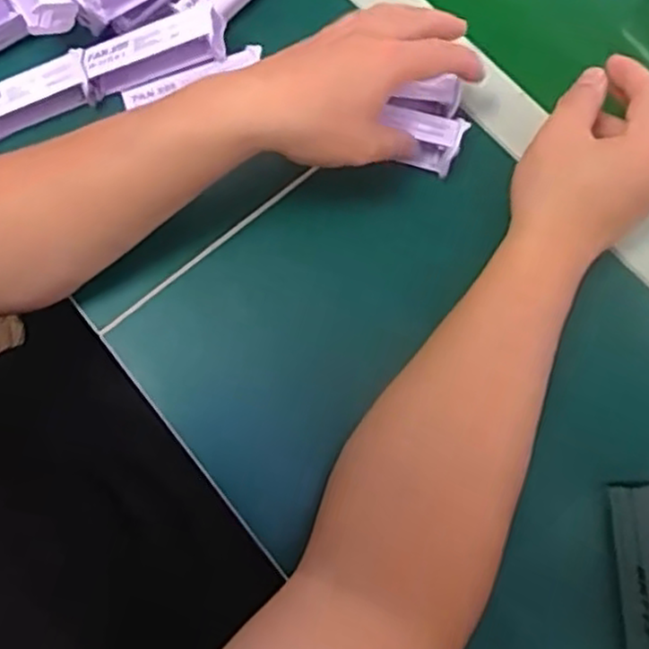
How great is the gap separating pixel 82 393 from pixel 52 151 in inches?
9.56

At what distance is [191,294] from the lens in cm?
47.8

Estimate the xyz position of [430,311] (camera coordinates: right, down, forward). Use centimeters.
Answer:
(6.5, -1.0, 47.4)

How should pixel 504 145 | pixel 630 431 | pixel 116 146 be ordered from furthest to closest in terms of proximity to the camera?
pixel 504 145, pixel 630 431, pixel 116 146

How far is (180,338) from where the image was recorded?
46.7cm

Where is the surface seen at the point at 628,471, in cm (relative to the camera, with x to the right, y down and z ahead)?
(17.4, 8.5, 45.5)

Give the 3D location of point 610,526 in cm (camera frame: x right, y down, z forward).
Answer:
(16.2, 11.6, 45.1)

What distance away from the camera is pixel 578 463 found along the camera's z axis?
1.539 ft

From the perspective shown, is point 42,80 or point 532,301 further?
point 42,80

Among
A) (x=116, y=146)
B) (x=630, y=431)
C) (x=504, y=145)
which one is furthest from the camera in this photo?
(x=504, y=145)

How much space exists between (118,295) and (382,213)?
0.19m

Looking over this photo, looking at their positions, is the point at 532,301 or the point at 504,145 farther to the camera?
the point at 504,145

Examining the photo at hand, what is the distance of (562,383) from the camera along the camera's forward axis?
48.1 cm

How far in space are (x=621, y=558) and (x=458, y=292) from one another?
0.18 meters

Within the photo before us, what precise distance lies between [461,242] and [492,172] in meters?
0.06

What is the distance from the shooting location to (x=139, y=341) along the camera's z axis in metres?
0.46

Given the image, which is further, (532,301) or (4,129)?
(4,129)

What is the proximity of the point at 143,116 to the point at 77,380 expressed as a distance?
10.75 inches

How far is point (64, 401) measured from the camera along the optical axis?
0.58 metres

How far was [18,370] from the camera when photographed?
0.58 meters

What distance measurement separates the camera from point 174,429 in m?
0.45

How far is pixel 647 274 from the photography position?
510mm

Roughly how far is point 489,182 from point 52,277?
0.978 feet
